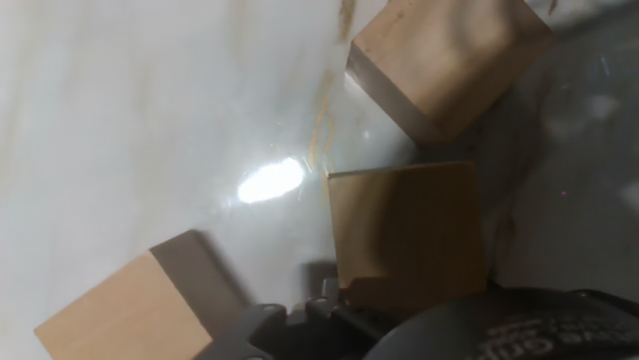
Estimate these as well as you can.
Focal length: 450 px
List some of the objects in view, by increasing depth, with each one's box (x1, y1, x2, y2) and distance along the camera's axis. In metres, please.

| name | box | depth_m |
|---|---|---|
| wooden block | [328, 163, 486, 320] | 0.171 |
| wooden block | [346, 0, 554, 146] | 0.182 |
| wooden block | [35, 231, 250, 360] | 0.187 |

